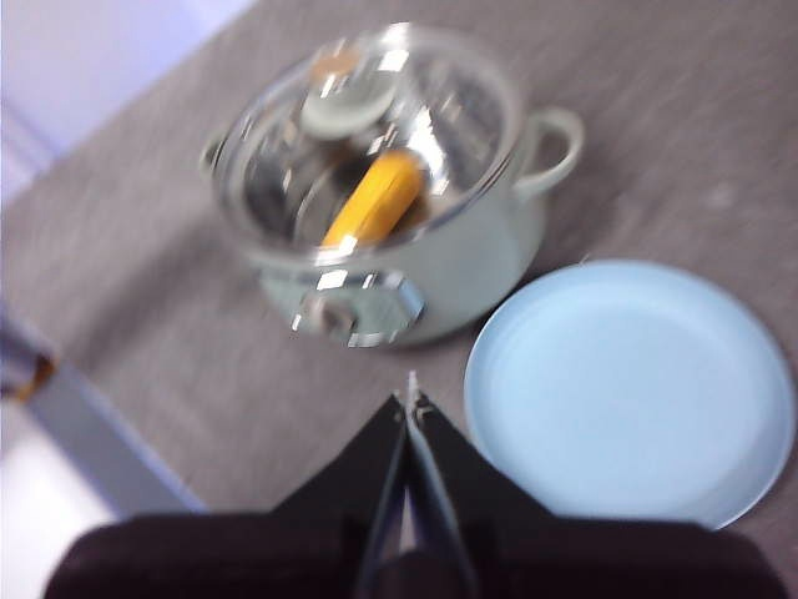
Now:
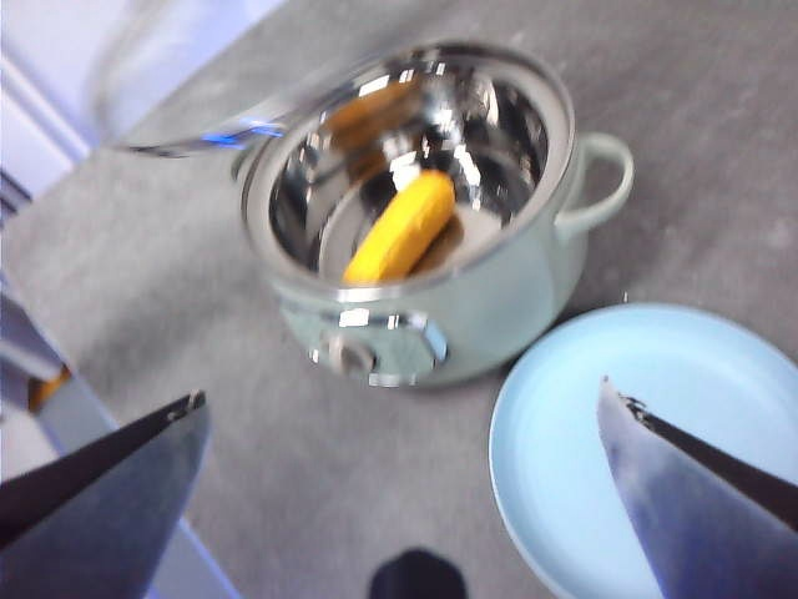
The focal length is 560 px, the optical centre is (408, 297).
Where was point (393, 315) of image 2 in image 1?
[370, 273]
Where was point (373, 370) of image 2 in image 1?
[353, 329]
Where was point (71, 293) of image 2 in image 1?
[48, 288]
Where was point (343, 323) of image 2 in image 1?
[321, 286]
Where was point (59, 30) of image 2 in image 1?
[20, 41]
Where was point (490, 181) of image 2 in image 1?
[452, 161]
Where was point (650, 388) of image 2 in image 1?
[605, 337]
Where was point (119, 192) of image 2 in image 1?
[91, 190]
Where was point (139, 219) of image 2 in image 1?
[113, 214]
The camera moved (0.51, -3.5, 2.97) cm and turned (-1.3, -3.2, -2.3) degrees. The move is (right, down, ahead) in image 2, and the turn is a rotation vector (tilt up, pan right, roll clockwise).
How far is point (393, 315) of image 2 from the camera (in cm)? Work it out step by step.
Same point in image 1: (370, 273)
Lens distortion: small
Corrected for the turn = (370, 273) rotated by (1.3, 3.2, 2.3) degrees = (403, 259)
Parallax in y = 259 − 315 = -56 px
Pixels from centre = 259 − 297 = -38 px
Depth = (focal length × move down − pixels from centre × move ahead) ÷ parallax = (560 × (-3.5) − (-38) × 2.97) ÷ (-56) = (-1960 − (-112.86)) ÷ (-56) = -1847.14 ÷ (-56) = 33.0 cm
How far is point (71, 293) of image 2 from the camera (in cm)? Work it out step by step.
Same point in image 1: (48, 288)
Lens distortion: small
Corrected for the turn = (48, 288) rotated by (1.3, 3.2, 2.3) degrees = (91, 262)
Parallax in y = 262 − 293 = -31 px
Pixels from centre = 262 − 297 = -35 px
Depth = (focal length × move down − pixels from centre × move ahead) ÷ parallax = (560 × (-3.5) − (-35) × 2.97) ÷ (-31) = (-1960 − (-103.95)) ÷ (-31) = -1856.05 ÷ (-31) = 59.9 cm
